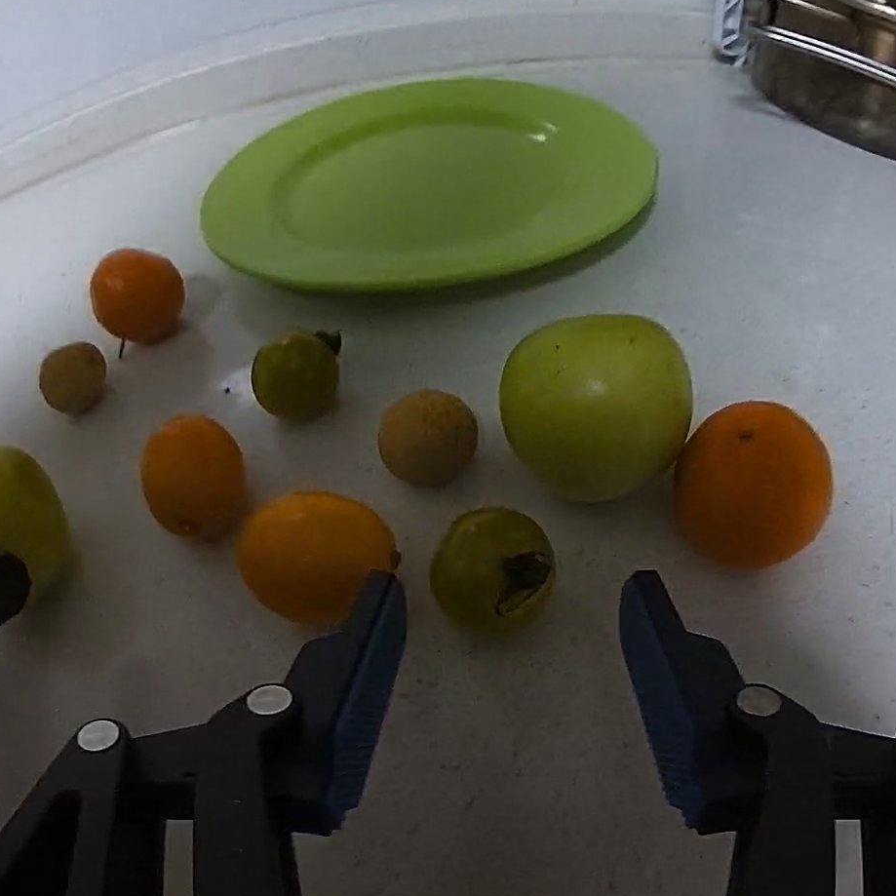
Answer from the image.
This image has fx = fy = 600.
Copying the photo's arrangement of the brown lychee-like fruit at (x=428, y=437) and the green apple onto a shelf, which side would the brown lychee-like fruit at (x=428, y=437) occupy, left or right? Left
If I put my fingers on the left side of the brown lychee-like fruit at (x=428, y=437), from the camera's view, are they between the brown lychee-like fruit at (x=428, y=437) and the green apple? No
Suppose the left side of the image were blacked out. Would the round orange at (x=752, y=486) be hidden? No
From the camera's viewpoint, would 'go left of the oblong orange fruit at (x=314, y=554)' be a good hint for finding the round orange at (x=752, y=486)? No
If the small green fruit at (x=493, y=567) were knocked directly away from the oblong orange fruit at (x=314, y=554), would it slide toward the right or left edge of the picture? Right
